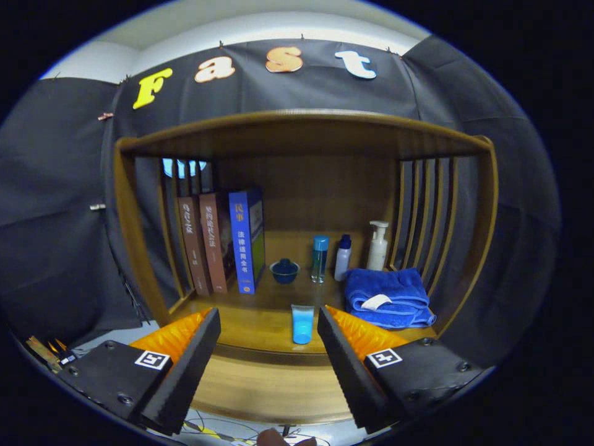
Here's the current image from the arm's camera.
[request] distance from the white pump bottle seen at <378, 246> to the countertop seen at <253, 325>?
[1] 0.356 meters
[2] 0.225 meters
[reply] [1]
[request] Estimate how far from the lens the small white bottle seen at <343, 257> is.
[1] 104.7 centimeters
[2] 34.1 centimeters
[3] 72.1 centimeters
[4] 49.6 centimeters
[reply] [4]
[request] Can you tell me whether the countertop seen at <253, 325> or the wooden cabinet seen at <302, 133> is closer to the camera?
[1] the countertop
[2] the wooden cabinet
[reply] [2]
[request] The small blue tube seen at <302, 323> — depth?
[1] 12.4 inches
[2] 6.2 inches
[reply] [1]
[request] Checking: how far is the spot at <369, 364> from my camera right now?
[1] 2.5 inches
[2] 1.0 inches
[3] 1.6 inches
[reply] [1]
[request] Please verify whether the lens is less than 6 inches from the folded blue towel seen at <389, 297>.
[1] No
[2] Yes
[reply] [1]
